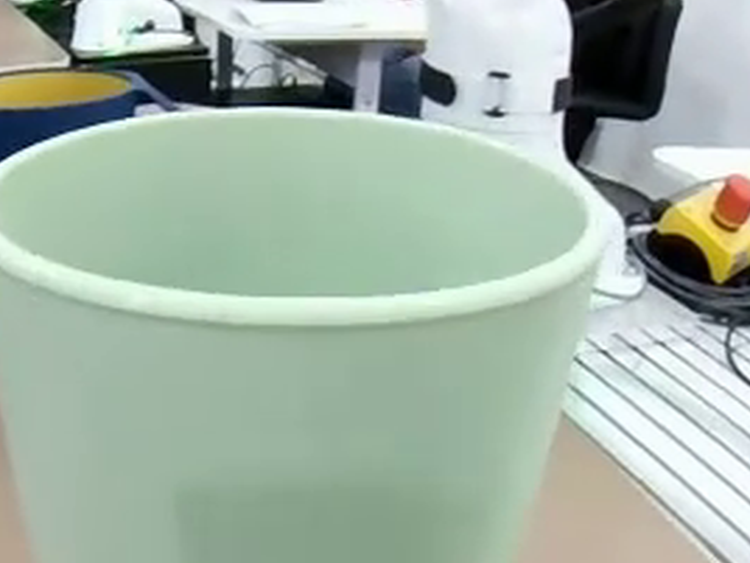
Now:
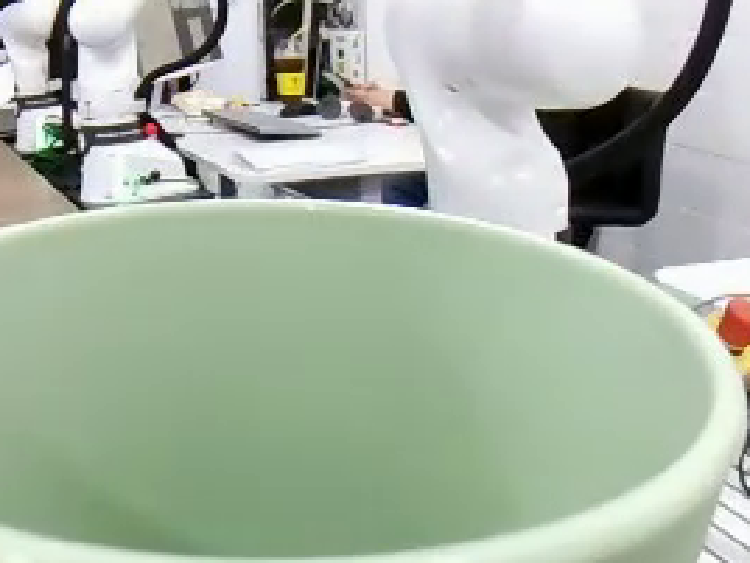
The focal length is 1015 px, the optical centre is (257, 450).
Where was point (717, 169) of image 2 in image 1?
[724, 74]
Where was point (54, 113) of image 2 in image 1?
out of view
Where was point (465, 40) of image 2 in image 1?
out of view
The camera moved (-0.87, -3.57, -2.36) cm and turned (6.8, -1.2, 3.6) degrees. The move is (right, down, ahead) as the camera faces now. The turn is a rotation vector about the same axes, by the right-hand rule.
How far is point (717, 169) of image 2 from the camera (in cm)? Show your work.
In image 1: (724, 74)
Lens distortion: too large to triangulate
Estimated depth ≈ 280.1 cm
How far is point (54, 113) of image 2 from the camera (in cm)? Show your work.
In image 1: out of view, so can't triangulate
Estimated depth ≈ 244.7 cm
